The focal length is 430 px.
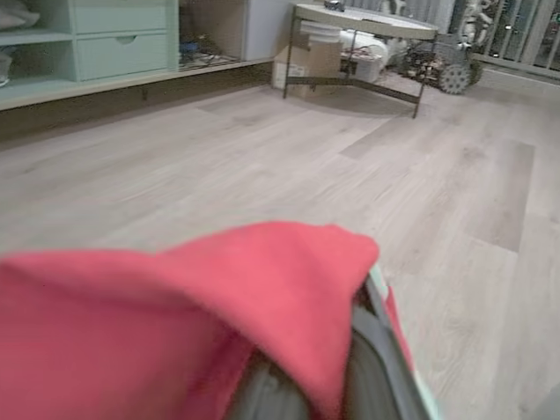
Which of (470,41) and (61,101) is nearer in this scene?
(61,101)

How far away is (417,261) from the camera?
1153 mm

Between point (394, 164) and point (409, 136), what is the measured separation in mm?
404

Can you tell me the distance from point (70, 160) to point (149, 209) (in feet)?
1.338

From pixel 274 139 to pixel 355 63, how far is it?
135.6cm

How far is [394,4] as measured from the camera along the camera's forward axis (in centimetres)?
301.3

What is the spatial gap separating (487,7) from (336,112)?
166.5cm

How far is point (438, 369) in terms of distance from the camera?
0.842 metres

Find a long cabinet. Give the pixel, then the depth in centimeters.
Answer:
[53, 31], 147.9 centimeters

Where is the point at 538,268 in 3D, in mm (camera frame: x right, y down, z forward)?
(717, 166, 1167)

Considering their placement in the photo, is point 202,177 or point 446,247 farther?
point 202,177

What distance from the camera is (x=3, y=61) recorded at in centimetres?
145.6

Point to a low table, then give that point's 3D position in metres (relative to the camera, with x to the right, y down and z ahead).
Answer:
[370,26], at (0.445, -0.900, 2.081)

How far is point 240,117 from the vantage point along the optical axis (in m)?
1.989

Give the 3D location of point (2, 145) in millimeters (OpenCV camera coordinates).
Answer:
(-912, -214, 1528)

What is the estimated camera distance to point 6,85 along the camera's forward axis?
1473 millimetres

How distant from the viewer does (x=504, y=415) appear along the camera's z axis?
0.763 metres

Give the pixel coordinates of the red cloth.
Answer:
(157, 340)

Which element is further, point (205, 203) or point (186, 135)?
point (186, 135)

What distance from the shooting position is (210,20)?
7.470 feet
